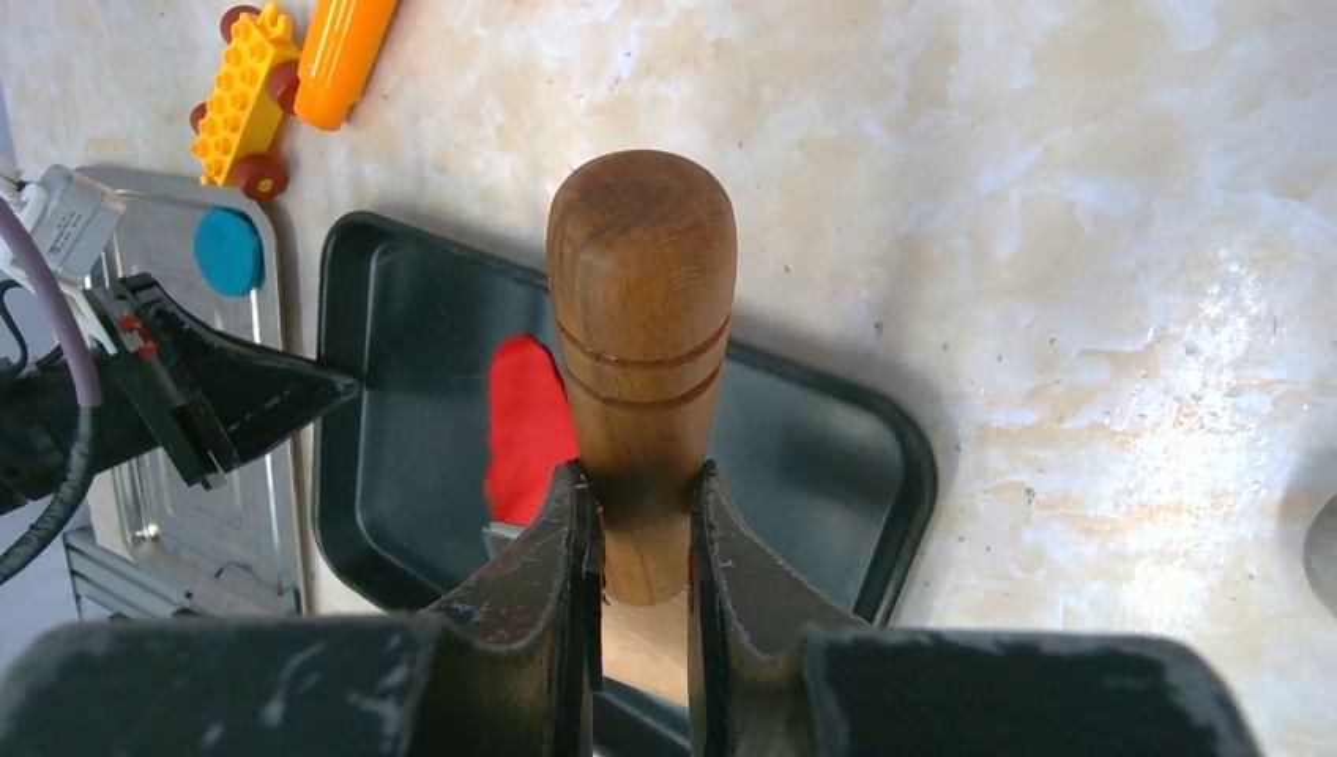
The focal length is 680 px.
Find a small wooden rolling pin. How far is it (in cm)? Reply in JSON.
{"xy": [642, 237], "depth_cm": 9.1}
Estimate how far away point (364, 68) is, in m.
0.353
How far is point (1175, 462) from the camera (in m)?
0.232
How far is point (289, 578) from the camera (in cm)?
50.8
